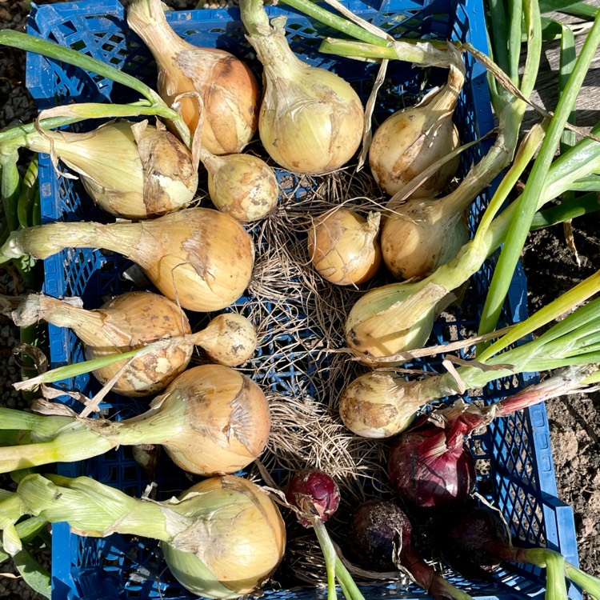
Side to side, the width of the purple onion skin at (433, 465) is about 7 cm.
The golden onion bulb at (214, 419) measures 8 cm across.
The estimated width of the red onion at (313, 494) is 4 cm.
